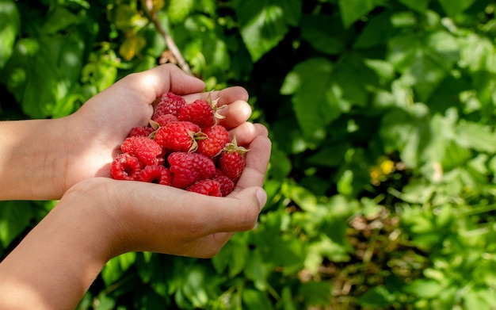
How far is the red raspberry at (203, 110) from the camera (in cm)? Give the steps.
Opposite edges: (178, 120), (224, 106)
Actual span ≈ 2.6 cm
Apparent span = √((224 − 178)² + (120 − 106)²) = 48 px
Focal length ≈ 800 px
Distance = focal length × actual span / apparent span = 800 × 2.6 / 48 = 43.3 cm
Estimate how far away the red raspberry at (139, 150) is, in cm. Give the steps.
Opposite edges: (123, 141), (157, 162)
Actual span ≈ 2.1 cm
Apparent span = √((157 − 123)² + (162 − 141)²) = 40 px
Distance = focal length × actual span / apparent span = 800 × 2.1 / 40 = 42.0 cm
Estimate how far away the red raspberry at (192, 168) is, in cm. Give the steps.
Opposite edges: (169, 169), (216, 169)
Actual span ≈ 2.4 cm
Apparent span = 216 − 169 = 47 px
Distance = focal length × actual span / apparent span = 800 × 2.4 / 47 = 40.9 cm
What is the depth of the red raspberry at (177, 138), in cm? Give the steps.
Opposite edges: (156, 131), (200, 130)
Actual span ≈ 2.3 cm
Apparent span = √((200 − 156)² + (131 − 130)²) = 44 px
Distance = focal length × actual span / apparent span = 800 × 2.3 / 44 = 41.8 cm
